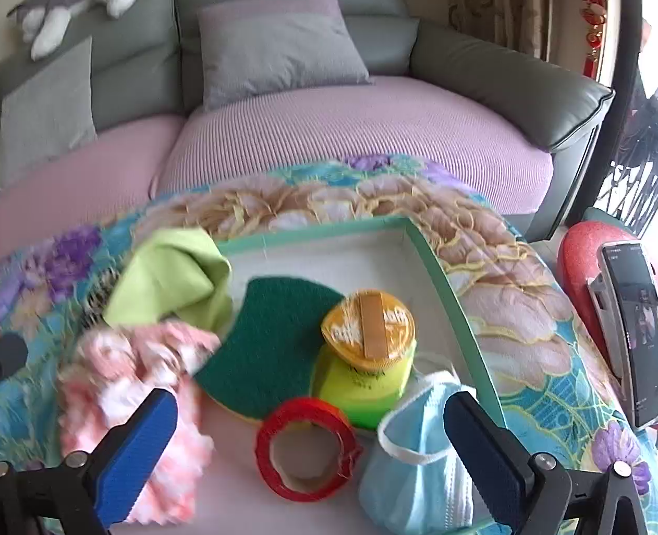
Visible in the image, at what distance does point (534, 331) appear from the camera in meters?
0.197

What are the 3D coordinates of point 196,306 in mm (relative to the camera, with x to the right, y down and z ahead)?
(-101, 29, 230)

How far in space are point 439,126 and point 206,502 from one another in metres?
0.616

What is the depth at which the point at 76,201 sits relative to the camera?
1.376 feet

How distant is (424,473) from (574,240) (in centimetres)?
34.5

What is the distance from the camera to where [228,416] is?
7.12 inches

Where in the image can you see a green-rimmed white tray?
(437,273)

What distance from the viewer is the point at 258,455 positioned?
139 millimetres

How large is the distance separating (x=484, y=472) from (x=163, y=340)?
0.160 meters

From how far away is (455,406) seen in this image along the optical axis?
94 mm

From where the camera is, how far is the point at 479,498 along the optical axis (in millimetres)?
133

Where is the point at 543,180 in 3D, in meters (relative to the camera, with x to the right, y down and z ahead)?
(0.474, -0.202, 0.576)

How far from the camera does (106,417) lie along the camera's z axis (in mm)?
115

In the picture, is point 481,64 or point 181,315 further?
point 481,64

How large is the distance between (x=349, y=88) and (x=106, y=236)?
1.956 feet

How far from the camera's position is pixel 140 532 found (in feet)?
0.400

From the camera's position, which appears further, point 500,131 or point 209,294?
point 500,131

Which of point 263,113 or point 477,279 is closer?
point 477,279
